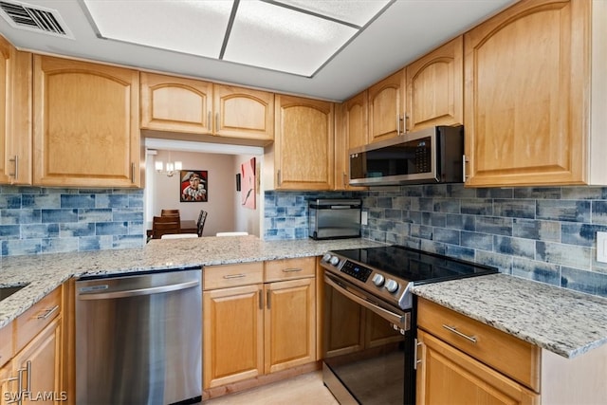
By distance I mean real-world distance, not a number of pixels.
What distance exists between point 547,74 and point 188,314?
2.06 metres

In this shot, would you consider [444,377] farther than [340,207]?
No

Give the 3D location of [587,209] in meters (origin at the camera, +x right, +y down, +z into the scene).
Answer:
(1.20, 0.03, 1.22)

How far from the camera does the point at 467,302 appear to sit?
112 centimetres

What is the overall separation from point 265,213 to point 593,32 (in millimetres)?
2153

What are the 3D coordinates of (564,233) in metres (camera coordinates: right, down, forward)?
(1.17, 0.14, 1.29)

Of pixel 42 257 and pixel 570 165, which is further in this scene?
pixel 42 257

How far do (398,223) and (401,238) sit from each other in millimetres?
119

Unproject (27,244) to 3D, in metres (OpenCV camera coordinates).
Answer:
(-1.76, 0.27, 1.85)

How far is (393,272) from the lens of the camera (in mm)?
1474

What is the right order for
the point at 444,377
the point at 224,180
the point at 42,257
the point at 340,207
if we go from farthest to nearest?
the point at 224,180 > the point at 340,207 > the point at 42,257 > the point at 444,377

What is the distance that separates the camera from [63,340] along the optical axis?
1.44 m

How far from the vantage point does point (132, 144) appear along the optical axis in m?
1.85

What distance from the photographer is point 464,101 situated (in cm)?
144

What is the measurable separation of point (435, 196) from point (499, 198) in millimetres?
416

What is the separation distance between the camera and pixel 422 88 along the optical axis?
167 cm

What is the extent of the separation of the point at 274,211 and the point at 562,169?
1941mm

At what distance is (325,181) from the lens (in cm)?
244

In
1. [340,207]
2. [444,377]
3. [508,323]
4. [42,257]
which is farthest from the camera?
[340,207]

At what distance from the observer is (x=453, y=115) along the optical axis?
1.49 meters

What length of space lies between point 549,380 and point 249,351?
1.52 metres

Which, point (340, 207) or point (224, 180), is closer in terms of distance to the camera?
point (340, 207)

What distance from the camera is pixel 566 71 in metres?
1.06
